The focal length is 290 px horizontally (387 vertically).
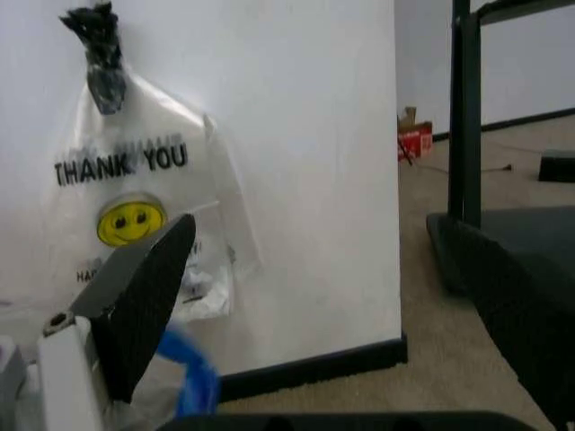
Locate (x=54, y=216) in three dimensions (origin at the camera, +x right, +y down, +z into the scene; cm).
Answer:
(-41.1, -0.1, 51.7)

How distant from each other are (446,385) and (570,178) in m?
2.10

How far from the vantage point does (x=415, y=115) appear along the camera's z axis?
112.76 inches

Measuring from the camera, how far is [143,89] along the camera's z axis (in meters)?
0.50

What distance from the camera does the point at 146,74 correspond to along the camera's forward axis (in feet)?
1.72

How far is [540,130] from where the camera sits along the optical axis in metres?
2.86

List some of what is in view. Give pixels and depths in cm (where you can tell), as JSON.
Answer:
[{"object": "wall", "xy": [305, 135], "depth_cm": 56.1}, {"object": "blue scrap", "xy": [193, 377]}]

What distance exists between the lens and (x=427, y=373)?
0.65m

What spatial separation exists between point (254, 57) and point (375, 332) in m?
0.51

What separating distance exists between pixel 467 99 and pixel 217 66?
820 mm

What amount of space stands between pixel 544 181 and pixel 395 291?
207.0 centimetres

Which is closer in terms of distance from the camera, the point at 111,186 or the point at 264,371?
the point at 111,186

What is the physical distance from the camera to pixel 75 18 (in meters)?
0.43

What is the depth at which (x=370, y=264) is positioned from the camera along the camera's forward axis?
2.047 feet

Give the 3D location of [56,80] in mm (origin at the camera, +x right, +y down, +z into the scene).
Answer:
(-402, -182, 509)

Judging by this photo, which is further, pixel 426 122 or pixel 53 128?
pixel 426 122

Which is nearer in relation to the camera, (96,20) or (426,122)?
(96,20)

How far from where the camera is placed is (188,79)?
0.53m
